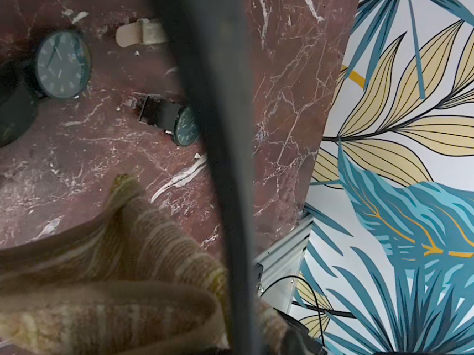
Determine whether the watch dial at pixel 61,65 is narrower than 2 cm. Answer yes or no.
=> No
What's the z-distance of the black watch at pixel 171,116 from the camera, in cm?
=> 30.1 cm
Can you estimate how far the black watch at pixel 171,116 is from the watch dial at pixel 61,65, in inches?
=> 3.7 in
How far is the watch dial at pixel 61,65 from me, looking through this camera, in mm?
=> 222 mm
